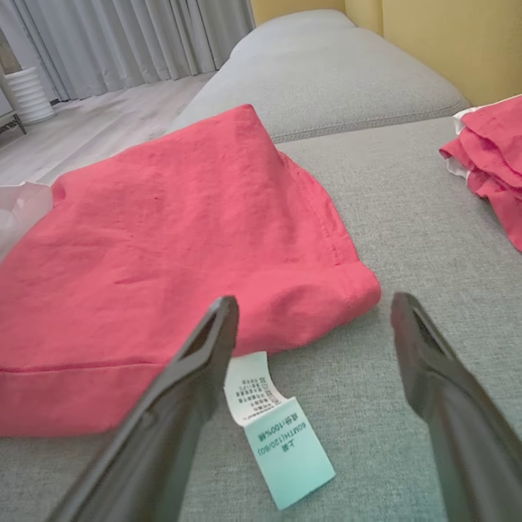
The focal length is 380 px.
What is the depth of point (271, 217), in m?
0.257
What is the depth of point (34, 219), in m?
0.239
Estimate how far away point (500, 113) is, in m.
0.271
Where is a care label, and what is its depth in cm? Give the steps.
Location: (269, 415)
Edges: (239, 357), (308, 493)
Size in the image = sqrt((308 - 239)^2 + (493 - 357)^2) = 153 px
Physical size ≈ 6.0 cm
Depth = focal length * physical size / size in the image = 380 * 6.0 / 153 = 14.9 cm
